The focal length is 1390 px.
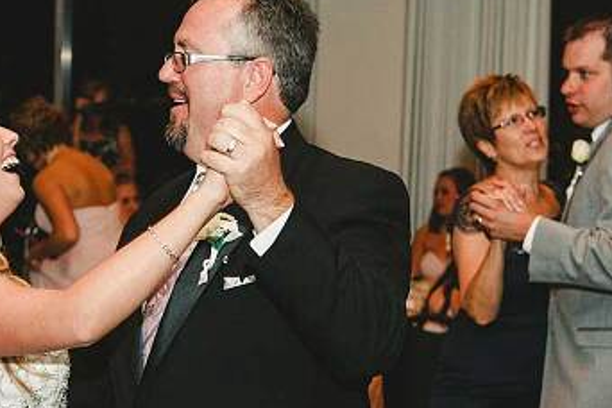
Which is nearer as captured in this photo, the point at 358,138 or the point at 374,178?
the point at 374,178

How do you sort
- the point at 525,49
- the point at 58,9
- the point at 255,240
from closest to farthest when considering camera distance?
the point at 255,240
the point at 525,49
the point at 58,9

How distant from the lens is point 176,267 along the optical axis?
2.16 metres

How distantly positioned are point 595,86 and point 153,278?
1857 millimetres

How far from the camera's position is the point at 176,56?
214 cm

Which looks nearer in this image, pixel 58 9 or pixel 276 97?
pixel 276 97

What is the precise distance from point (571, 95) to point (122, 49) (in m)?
6.47

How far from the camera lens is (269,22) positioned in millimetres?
2120

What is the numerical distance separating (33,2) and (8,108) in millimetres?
753

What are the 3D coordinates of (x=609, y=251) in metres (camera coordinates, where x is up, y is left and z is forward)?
(-0.11, -0.67, 3.10)

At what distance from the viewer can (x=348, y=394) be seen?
2.13 metres

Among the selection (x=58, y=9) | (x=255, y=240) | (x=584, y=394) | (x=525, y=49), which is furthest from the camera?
(x=58, y=9)

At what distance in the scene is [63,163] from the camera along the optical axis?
607 centimetres

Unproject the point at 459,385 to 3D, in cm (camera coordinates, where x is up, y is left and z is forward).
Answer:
(-47, -40, 358)

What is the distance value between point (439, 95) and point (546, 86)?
61 centimetres

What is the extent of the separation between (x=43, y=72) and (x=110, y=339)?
7.55 meters

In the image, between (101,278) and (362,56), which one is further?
(362,56)

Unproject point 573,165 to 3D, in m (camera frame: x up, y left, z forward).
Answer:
(0.24, -1.66, 8.70)

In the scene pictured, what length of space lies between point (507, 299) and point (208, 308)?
166cm

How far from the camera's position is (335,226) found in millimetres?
2064

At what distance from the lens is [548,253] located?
3.16m

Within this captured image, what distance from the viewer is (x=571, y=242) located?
3136 millimetres

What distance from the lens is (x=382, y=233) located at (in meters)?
2.09
